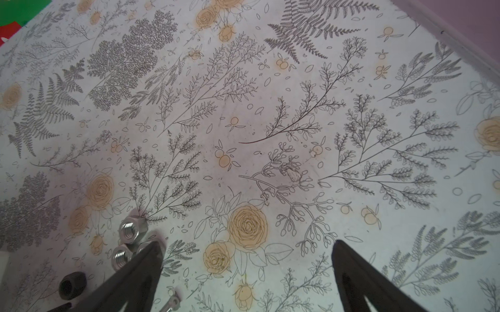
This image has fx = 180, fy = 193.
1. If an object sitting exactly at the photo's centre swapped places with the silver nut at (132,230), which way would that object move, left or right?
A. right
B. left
B
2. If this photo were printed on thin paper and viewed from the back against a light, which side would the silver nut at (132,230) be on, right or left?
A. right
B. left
A
